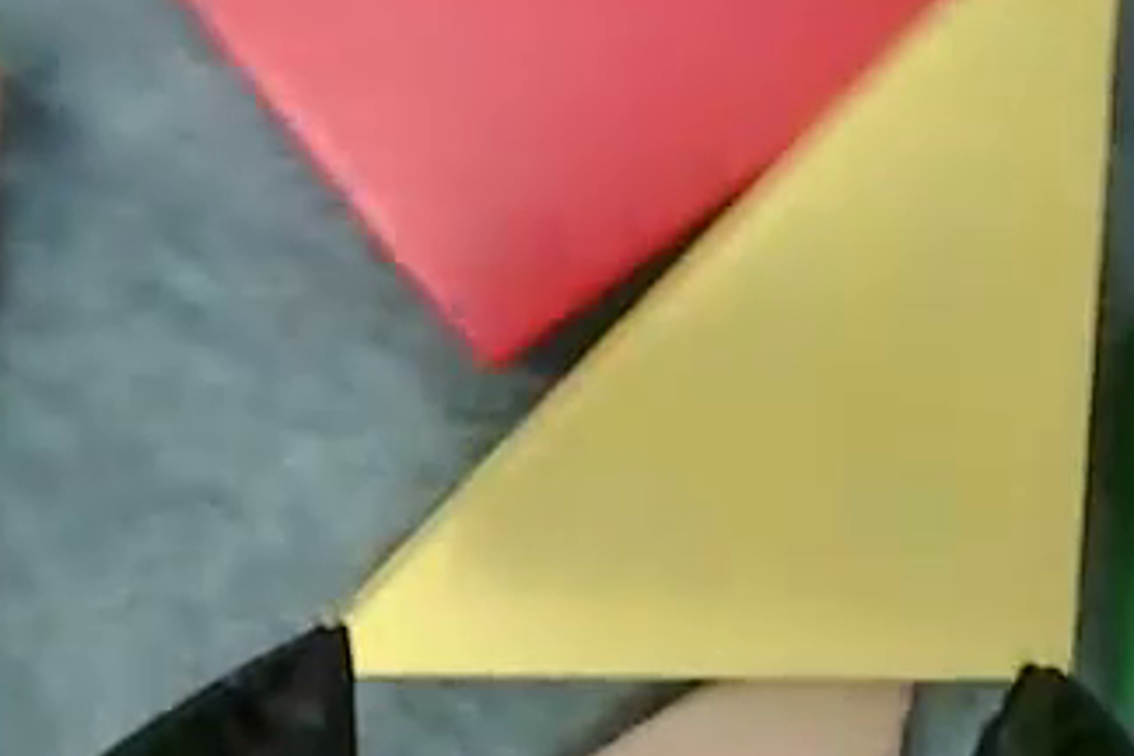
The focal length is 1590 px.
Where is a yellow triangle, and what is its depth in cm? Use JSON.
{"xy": [813, 467], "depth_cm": 14.3}
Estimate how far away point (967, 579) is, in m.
0.15
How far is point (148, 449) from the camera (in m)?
0.15
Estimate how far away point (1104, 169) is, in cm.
13.8
